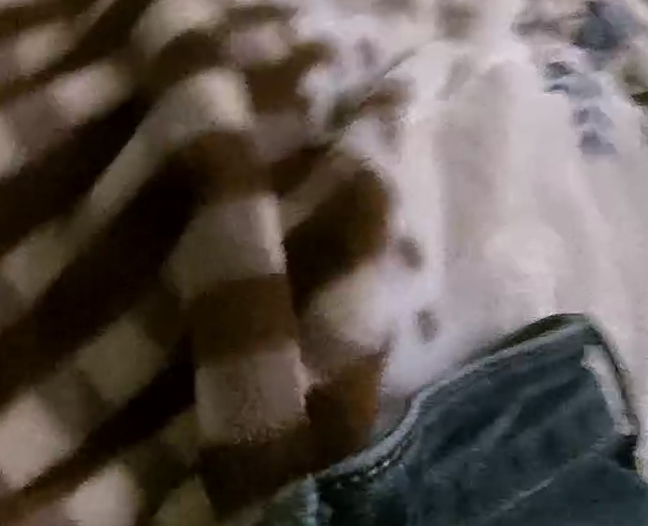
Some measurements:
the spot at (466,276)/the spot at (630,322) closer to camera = spot at (466,276)
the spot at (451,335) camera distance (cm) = 24.8
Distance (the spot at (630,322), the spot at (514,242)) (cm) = 10.4
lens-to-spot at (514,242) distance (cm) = 29.0
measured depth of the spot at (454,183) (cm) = 28.6
